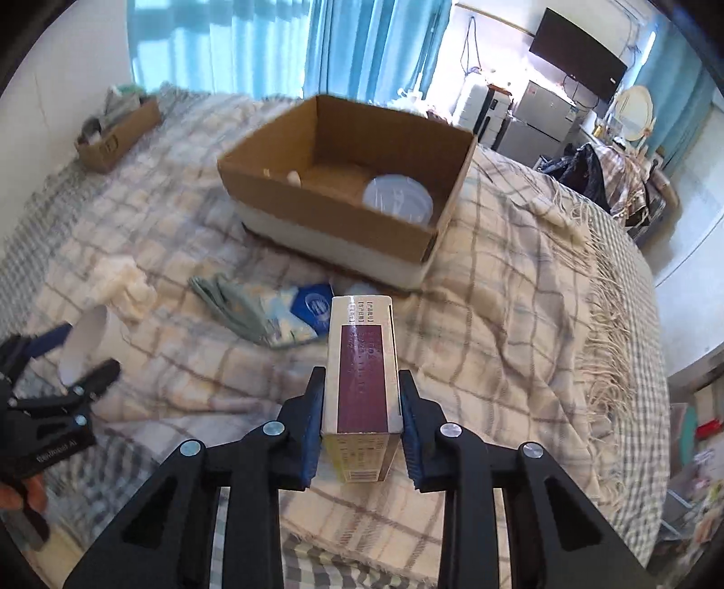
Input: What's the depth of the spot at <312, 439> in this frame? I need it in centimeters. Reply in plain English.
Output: Seen from the camera, the spot at <312, 439> lies at a depth of 7.8 cm.
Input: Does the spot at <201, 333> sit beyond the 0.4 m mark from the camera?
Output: Nope.
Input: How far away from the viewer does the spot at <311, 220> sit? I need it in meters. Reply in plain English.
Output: The camera sees the spot at <311, 220> at a depth of 0.232 m.
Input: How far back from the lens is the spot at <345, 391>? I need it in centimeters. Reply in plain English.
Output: Looking through the camera, the spot at <345, 391> is about 9.5 cm away.
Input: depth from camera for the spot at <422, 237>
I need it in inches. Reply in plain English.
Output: The distance from the camera to the spot at <422, 237> is 7.8 in.
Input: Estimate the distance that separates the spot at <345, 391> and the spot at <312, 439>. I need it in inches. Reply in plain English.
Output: Going straight from the spot at <345, 391> to the spot at <312, 439> covers 0.9 in.
